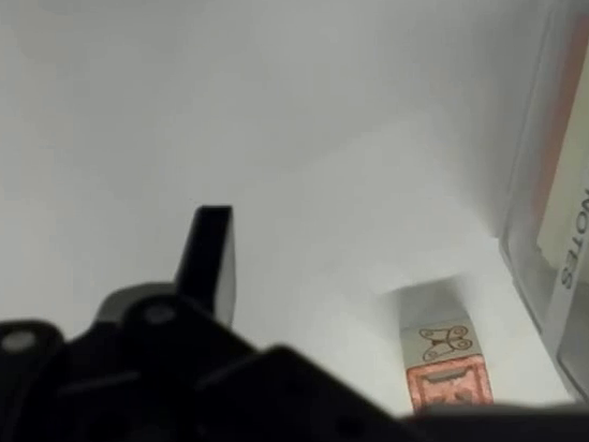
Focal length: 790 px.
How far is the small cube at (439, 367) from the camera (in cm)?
28.6
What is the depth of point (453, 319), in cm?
32.3
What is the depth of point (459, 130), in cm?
30.4
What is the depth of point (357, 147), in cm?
30.8
